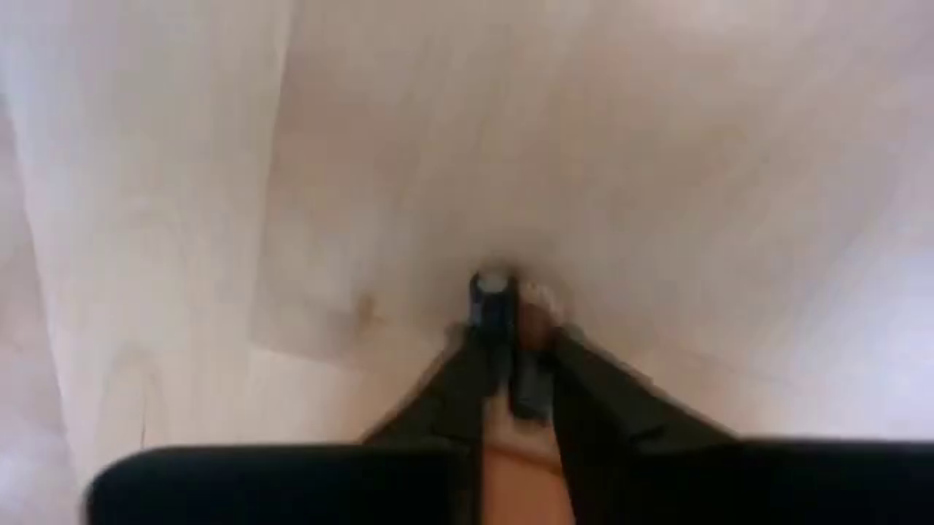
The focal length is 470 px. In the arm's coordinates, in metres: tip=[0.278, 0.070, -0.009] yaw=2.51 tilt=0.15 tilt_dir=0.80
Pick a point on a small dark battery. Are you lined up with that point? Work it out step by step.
Small dark battery: pixel (493, 301)
Going straight down, the gripper lands at: (514, 347)
Gap right in the image ≈ -0.005 m
Gap up in the image ≈ 0.016 m
Image right, in the arm's axes = (cos(yaw), sin(yaw)) = (cos(2.51), sin(2.51)) = (-0.807, 0.590)
Image up, in the arm's axes = (-sin(yaw), cos(yaw)) = (-0.590, -0.807)
Move = gap right × image right + gap up × image up = -0.005 × (-0.807, 0.590) + 0.016 × (-0.590, -0.807) = (-0.005, -0.016) m
New position = tip + move = (0.278, 0.070) + (-0.005, -0.016) = (0.273, 0.054) m
Distance to move = √((-0.005)² + (-0.016)²) = 0.017 m
Lined up (within 0.02 m)? 0.017 < 0.02, so yes
